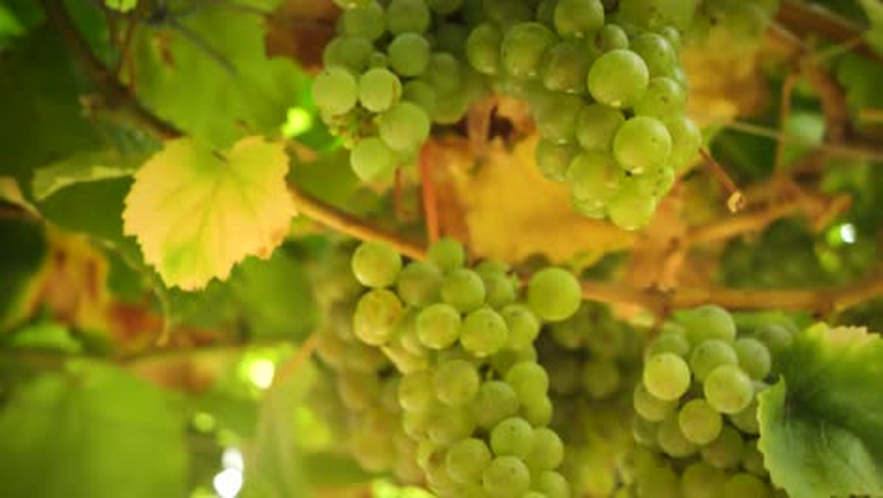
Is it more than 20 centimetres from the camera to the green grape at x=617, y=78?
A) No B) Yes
B
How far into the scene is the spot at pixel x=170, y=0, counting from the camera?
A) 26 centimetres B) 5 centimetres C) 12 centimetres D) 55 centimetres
D
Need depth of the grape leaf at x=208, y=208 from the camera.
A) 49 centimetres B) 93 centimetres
A
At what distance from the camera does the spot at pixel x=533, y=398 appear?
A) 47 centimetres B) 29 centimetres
A
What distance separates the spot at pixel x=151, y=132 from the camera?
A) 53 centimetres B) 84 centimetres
A
